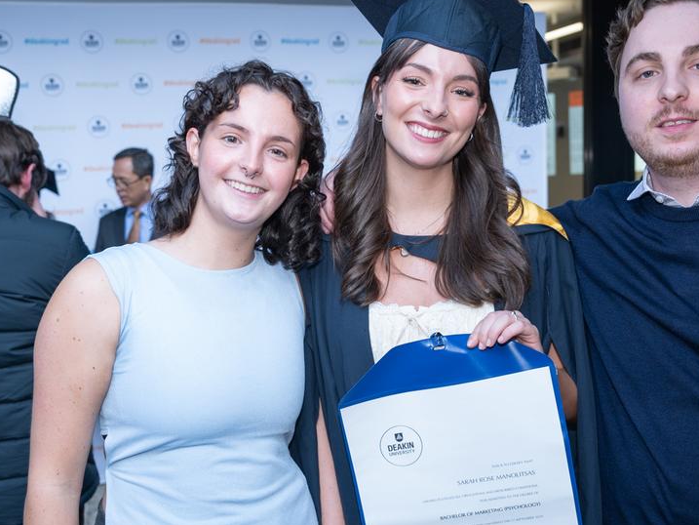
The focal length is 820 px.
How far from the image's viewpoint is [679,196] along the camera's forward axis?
5.76 ft

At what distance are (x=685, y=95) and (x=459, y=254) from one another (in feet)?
2.03

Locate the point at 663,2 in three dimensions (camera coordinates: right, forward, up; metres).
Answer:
(0.70, 1.78, 0.58)

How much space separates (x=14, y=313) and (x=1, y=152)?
0.63 meters

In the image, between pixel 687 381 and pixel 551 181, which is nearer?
pixel 687 381

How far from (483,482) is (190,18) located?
492 cm

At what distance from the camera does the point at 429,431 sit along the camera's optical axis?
5.31ft

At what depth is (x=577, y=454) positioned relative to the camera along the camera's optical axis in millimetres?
1813

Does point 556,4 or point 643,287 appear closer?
point 643,287

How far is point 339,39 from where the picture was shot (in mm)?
5953

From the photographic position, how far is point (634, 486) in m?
1.70

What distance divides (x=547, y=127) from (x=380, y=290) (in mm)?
5558

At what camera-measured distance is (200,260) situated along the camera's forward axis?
184 cm

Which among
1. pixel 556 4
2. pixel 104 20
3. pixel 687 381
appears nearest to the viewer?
pixel 687 381

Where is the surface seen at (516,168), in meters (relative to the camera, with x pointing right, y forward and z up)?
(1.24, 6.04, 0.70)

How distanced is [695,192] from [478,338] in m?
0.59

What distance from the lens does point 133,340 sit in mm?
1699

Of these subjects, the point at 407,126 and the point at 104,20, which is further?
the point at 104,20

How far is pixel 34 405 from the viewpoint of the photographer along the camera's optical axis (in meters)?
1.71

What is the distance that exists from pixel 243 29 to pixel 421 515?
15.8 ft

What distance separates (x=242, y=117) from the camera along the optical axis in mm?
1818

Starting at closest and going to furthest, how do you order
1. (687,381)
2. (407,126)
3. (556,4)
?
(687,381) < (407,126) < (556,4)

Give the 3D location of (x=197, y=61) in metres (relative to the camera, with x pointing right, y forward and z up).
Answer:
(-1.05, 5.89, 1.40)
